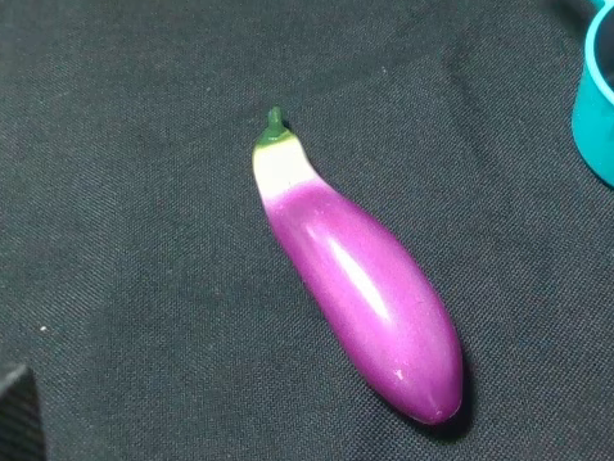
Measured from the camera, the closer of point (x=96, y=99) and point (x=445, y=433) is point (x=445, y=433).
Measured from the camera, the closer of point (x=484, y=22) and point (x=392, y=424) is point (x=392, y=424).
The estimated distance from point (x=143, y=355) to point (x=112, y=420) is 35 mm.
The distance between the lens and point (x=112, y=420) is 379 mm.
